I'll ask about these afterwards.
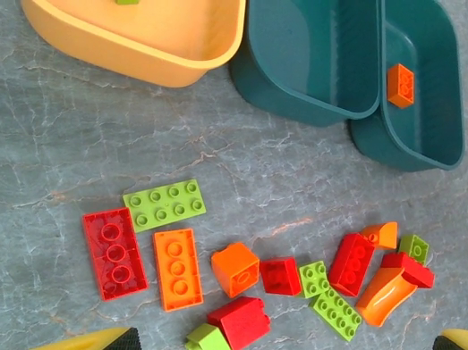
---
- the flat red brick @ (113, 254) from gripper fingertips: 20.9 centimetres.
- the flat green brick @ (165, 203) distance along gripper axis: 19.7 centimetres.
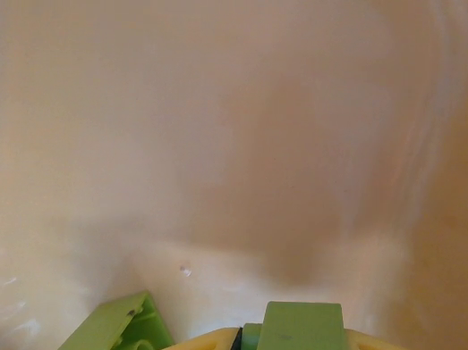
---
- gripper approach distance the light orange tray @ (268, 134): 3.3 centimetres.
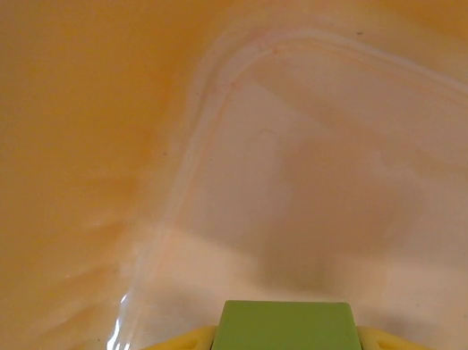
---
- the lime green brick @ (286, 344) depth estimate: 7.4 centimetres.
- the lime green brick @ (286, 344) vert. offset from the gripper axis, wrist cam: 1.5 centimetres up.
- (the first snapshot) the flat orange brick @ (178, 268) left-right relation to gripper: Left.
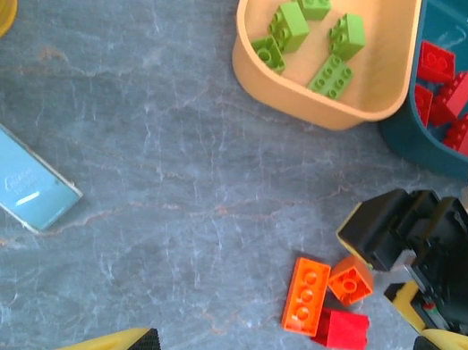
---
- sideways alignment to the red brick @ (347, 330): 5.3 centimetres to the right.
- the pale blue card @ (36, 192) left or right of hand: Left.
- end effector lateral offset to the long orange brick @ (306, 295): 1.8 centimetres to the right.
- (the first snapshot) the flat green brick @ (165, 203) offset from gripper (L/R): 10.1 centimetres to the left.
